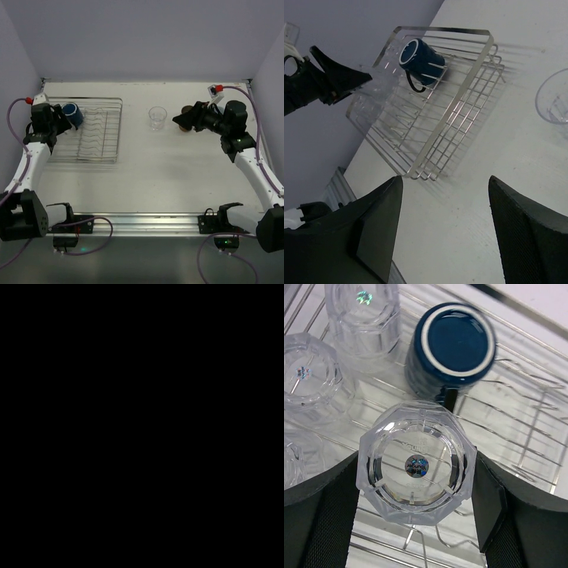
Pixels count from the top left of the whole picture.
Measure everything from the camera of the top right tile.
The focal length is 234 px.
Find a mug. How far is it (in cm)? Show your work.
Location: (421, 60)
Opposite edges: (406, 44), (434, 81)
Span in pixels = sqrt((434 - 406)**2 + (81 - 44)**2) = 46 px
Real span ~ 11.3 cm
Distance from the camera = focal length * real span / span in pixels = 234 * 11.3 / 46 = 57.5 cm
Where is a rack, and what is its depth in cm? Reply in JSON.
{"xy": [447, 112], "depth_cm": 40.1}
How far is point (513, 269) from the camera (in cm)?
9.9
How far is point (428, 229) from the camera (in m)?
0.475
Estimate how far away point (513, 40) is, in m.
0.508
